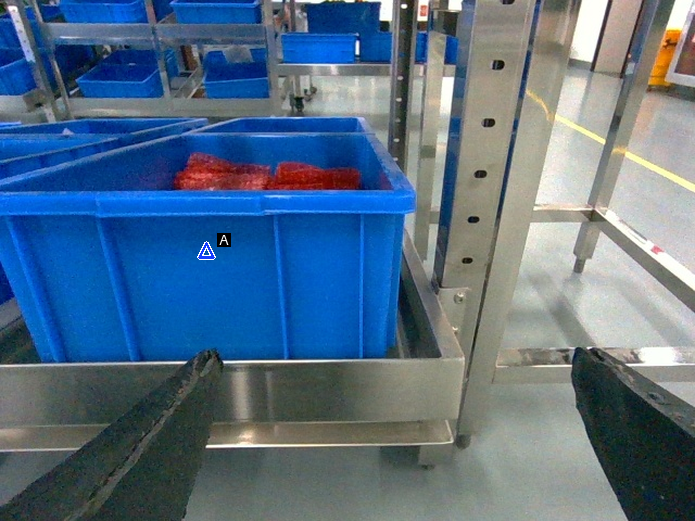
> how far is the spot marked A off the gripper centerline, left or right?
5 inches to the left
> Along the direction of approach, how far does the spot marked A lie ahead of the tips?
Roughly 9 inches
